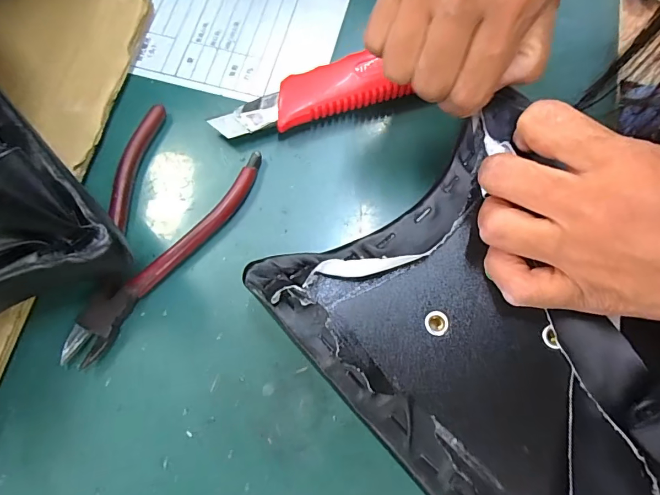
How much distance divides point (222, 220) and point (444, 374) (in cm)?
14.8

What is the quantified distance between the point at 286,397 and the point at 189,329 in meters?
0.07

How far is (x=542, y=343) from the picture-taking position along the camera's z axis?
0.19 m

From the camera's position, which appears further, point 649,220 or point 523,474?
point 523,474

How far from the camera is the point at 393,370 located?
18.2 cm

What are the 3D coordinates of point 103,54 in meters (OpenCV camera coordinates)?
(-0.147, -0.125, 0.268)

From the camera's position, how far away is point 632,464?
17.0 centimetres

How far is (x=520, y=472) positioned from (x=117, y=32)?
1.103ft

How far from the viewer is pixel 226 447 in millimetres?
216

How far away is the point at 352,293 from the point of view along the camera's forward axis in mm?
190

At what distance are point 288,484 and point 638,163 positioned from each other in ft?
0.70

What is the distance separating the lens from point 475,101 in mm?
180

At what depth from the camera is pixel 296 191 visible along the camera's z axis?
0.26 m

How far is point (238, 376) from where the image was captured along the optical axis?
8.87 inches

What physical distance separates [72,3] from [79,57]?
0.04m

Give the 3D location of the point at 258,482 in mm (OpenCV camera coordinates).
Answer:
(-37, 120, 212)

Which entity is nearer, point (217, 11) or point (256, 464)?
point (256, 464)

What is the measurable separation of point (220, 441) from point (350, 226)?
13.8 cm

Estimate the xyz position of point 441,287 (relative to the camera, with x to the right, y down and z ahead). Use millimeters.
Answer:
(52, 19, 193)

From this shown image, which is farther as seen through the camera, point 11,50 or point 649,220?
point 11,50

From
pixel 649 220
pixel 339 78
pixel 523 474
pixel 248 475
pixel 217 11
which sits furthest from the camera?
pixel 217 11

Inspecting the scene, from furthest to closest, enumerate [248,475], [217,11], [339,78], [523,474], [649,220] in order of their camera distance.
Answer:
1. [217,11]
2. [339,78]
3. [248,475]
4. [523,474]
5. [649,220]

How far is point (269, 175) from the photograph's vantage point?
25.8cm
